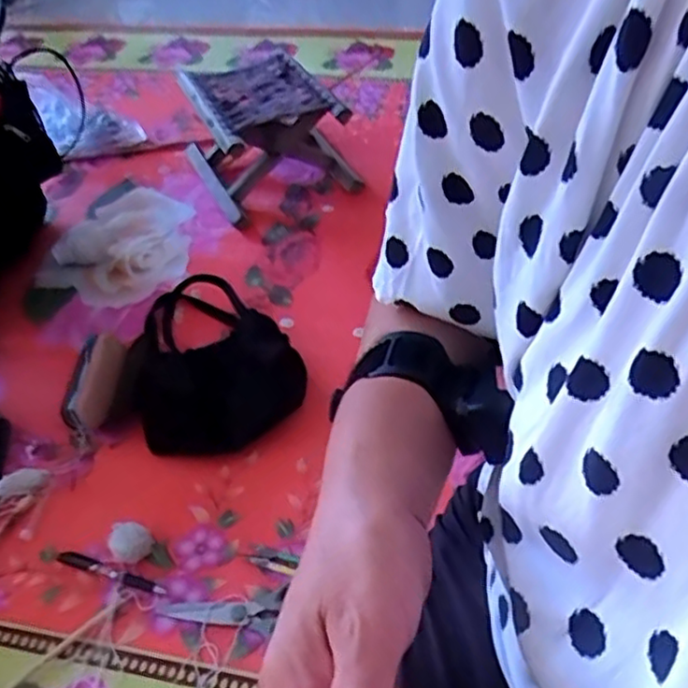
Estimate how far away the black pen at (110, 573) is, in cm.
76.2
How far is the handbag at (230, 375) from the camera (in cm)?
95.0
